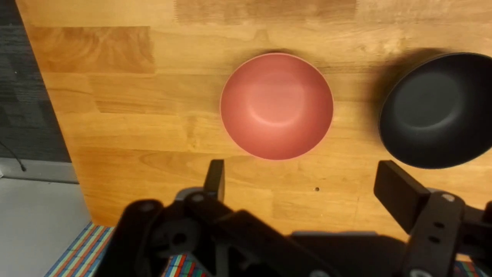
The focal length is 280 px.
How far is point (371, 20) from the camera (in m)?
0.413
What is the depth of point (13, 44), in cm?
147.3
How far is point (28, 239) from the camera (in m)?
1.441
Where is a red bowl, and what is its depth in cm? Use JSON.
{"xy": [277, 97], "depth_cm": 48.4}
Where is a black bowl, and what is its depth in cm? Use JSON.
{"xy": [436, 112], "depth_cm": 45.4}
